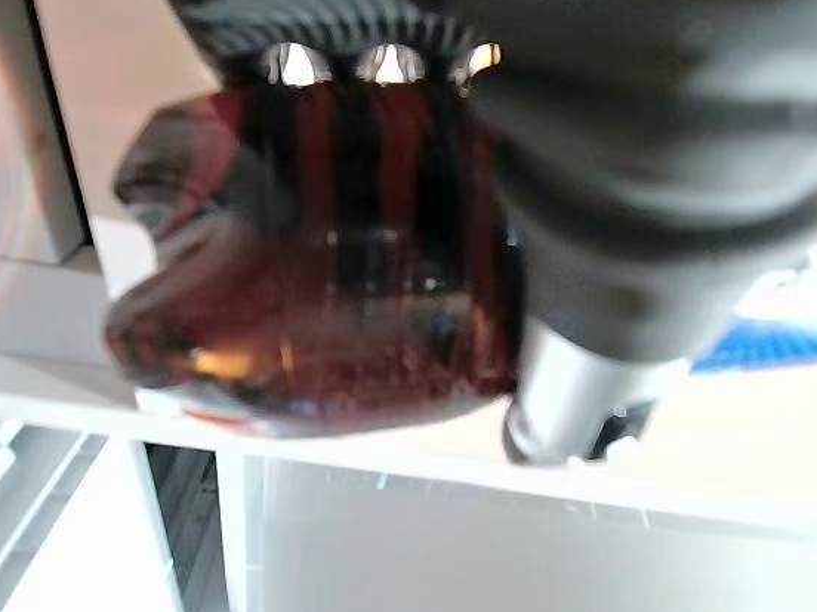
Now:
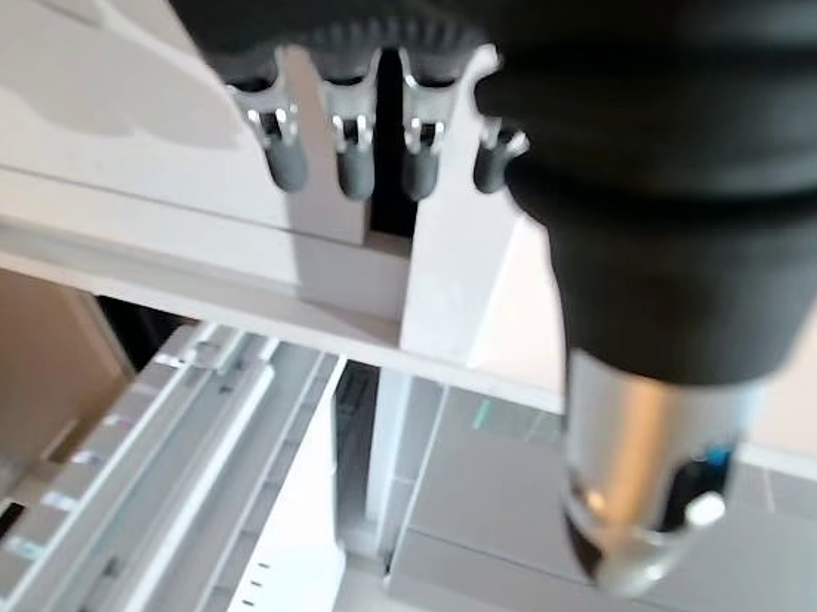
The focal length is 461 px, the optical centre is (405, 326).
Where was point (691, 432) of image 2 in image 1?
on the gripper
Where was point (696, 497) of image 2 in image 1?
on the gripper
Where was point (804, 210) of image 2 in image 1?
on the gripper
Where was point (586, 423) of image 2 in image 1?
on the gripper
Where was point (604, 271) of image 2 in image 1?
on the gripper
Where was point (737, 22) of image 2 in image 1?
on the gripper
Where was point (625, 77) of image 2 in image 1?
on the gripper
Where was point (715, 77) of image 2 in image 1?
on the gripper
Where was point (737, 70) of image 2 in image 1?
on the gripper
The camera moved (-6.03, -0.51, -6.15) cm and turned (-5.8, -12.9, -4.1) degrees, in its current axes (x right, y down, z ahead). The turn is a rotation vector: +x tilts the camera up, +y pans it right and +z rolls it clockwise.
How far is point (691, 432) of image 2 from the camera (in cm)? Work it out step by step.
Match in image 1: it moves with the camera, so can't triangulate
Depth ~ 6.4 cm
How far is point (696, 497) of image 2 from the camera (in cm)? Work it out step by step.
Match in image 1: it moves with the camera, so can't triangulate
Depth ~ 7.0 cm
